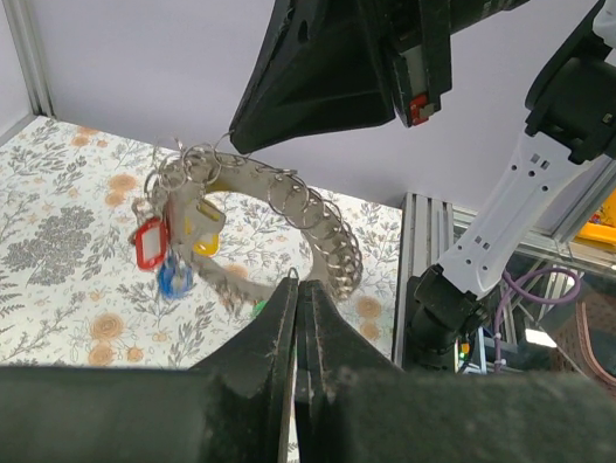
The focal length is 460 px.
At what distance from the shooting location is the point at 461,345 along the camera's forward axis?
0.652 m

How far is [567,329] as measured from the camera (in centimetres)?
70.9

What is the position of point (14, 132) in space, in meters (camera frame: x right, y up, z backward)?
(-0.525, 0.177, -0.804)

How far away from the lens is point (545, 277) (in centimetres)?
78.7

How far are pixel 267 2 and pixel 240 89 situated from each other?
0.156m

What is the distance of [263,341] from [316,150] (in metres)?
0.775

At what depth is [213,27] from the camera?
28.59 inches

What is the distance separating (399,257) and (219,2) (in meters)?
0.493

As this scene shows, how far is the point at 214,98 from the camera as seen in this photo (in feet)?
2.669

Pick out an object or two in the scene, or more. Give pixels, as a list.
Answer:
- keyring (322, 226)
- green key (258, 309)

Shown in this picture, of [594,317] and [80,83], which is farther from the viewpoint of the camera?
[80,83]

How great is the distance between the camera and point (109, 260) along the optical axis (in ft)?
2.118

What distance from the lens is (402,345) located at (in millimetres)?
623

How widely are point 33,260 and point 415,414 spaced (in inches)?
27.91

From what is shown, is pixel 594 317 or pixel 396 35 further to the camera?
pixel 594 317

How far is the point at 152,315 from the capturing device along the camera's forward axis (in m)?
0.595

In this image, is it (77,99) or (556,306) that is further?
(77,99)

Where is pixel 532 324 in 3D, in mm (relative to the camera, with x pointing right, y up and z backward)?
(350, -145, -703)
